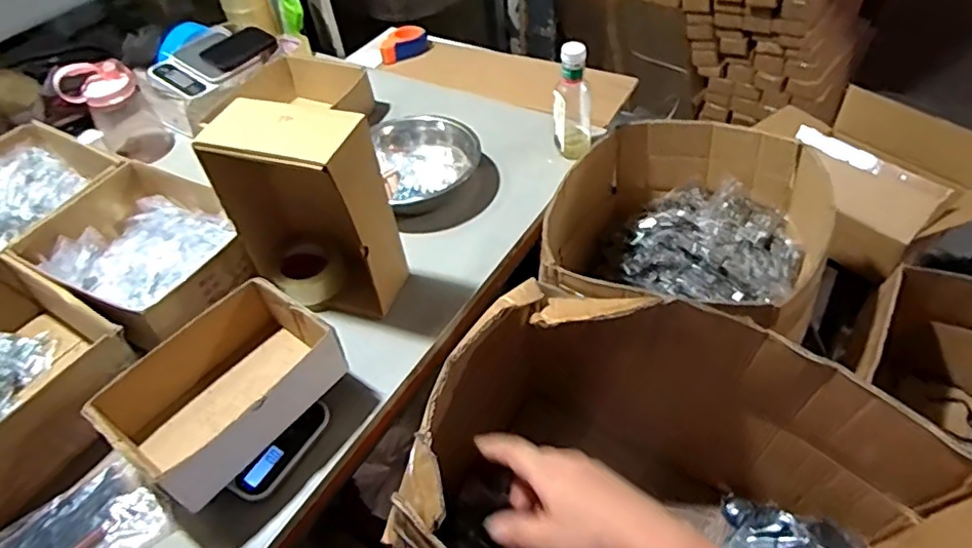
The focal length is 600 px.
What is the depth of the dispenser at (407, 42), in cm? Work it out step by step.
Opposite edges: (379, 50), (427, 35)
True size ≈ 13.8 cm
Apparent size = √((427 − 379)² + (50 − 35)²) = 50 px
Depth = focal length × true size ÷ apparent size = 600 × 13.8 ÷ 50 = 165.6 cm
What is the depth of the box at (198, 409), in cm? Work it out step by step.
Opposite edges: (139, 468), (309, 309)
True size ≈ 30.0 cm
Apparent size = √((309 − 139)² + (468 − 309)²) = 233 px
Depth = focal length × true size ÷ apparent size = 600 × 30.0 ÷ 233 = 77.3 cm
